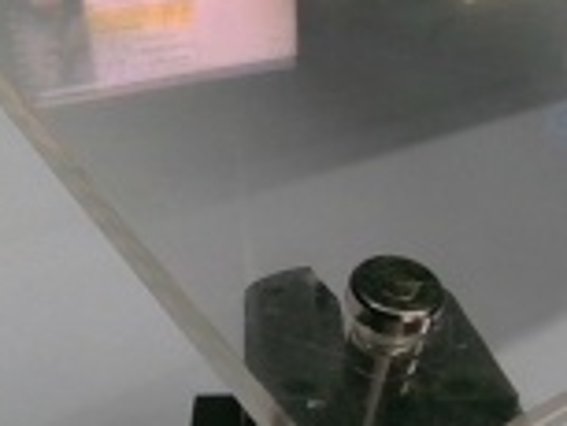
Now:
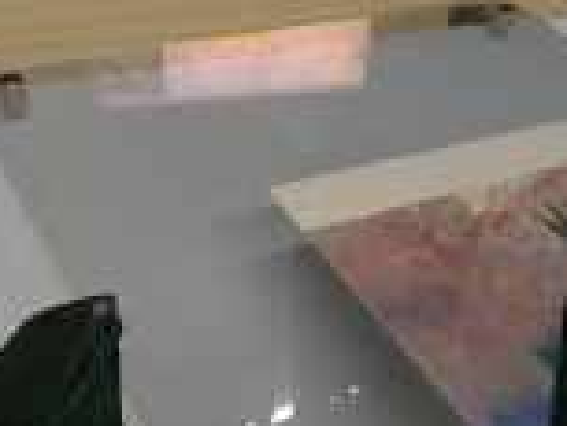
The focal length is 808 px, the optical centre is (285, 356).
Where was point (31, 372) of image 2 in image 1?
on the gripper
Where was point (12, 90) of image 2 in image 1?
out of view
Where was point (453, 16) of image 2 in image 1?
out of view
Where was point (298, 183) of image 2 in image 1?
out of view
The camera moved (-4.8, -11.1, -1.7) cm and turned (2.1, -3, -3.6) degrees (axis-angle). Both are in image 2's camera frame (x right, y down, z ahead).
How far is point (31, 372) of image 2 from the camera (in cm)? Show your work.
In image 1: it moves with the camera, so can't triangulate
Estimated depth ~ 8.4 cm
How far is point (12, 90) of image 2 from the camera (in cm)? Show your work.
In image 1: out of view, so can't triangulate
Estimated depth ~ 26.9 cm
